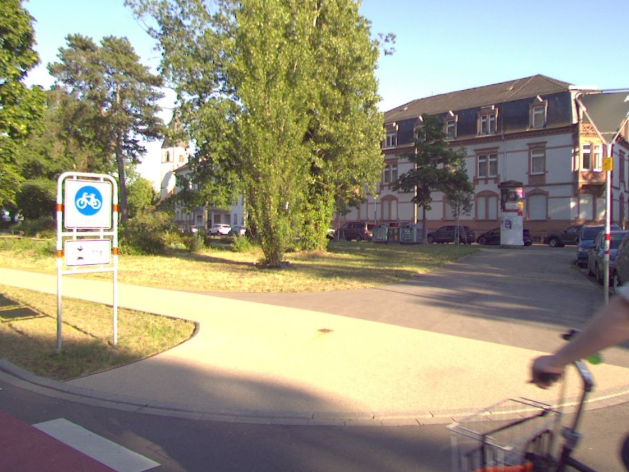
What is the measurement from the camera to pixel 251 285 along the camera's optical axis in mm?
12440

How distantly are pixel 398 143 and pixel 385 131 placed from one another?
35.8m

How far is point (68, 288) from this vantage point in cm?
1251

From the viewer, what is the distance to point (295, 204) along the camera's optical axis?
52.1 feet

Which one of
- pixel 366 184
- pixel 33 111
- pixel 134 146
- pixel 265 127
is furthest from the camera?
pixel 134 146

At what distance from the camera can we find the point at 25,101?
41.3 feet

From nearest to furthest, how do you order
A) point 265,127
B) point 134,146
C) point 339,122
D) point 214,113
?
point 265,127
point 339,122
point 214,113
point 134,146

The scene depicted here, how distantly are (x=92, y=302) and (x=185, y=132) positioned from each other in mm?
39351

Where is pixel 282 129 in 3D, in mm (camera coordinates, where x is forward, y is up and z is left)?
(16151, 3000, 921)

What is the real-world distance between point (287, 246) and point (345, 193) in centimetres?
777

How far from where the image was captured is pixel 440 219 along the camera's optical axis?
53996 mm

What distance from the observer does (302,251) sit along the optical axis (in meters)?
22.3

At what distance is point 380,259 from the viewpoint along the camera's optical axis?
21000mm

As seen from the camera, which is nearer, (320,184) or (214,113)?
(320,184)

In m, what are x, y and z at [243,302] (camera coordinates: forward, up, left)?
(10.16, -1.16, 1.27)

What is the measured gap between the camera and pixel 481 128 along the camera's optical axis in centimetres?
5079

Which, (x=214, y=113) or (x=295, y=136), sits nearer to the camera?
(x=295, y=136)

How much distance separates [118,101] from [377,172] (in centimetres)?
4957

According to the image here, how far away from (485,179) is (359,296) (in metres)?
42.5

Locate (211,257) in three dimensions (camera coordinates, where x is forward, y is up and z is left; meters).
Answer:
(19.76, -0.75, 3.61)

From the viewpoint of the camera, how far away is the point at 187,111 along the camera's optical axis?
135ft

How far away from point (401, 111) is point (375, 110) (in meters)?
40.5

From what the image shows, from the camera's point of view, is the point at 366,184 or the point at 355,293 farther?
the point at 366,184
